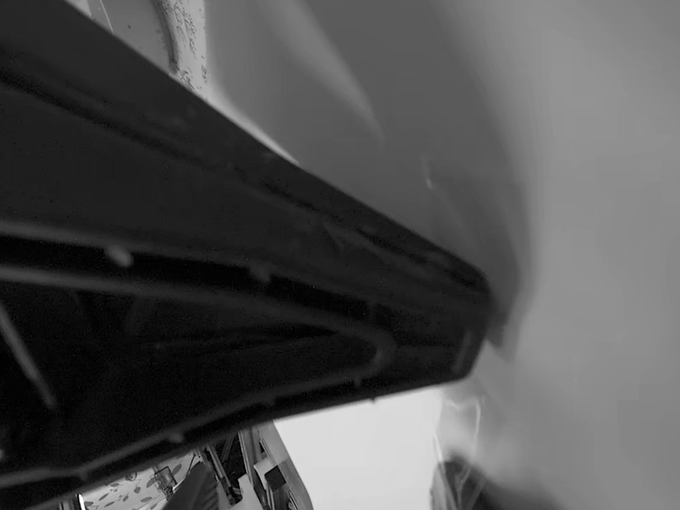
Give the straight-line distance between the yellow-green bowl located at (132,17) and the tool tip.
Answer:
~41.4cm
